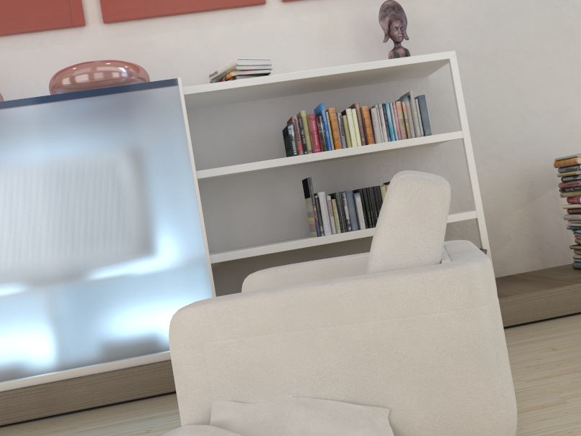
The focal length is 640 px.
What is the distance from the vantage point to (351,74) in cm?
364

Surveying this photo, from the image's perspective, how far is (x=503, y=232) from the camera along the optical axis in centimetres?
418

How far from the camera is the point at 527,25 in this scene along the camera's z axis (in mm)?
4232

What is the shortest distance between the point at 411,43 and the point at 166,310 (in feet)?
7.59

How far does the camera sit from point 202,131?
12.8 feet

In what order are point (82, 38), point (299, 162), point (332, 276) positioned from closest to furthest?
point (332, 276), point (299, 162), point (82, 38)

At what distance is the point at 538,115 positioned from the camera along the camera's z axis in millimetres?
4232

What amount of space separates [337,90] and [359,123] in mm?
467

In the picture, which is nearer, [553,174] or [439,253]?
[439,253]

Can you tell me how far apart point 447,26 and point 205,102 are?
5.49 ft

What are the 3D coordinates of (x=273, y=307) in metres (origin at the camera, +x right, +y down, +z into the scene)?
(-0.05, 0.24, 1.75)

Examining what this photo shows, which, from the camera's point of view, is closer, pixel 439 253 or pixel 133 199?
pixel 439 253

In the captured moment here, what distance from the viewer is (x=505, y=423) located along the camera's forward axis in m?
1.68

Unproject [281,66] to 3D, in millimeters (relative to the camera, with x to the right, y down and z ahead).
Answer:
(-54, -953, 3977)

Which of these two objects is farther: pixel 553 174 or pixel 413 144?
pixel 553 174

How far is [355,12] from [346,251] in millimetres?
1525

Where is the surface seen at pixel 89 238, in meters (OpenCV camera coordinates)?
(-0.99, 0.10, 3.12)

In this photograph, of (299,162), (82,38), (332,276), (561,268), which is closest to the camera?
(332,276)

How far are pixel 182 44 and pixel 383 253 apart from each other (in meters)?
2.54

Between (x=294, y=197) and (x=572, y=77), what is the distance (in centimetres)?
205

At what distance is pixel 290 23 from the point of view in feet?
13.1

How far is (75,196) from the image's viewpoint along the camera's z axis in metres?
3.12

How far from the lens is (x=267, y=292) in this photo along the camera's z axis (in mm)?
1771
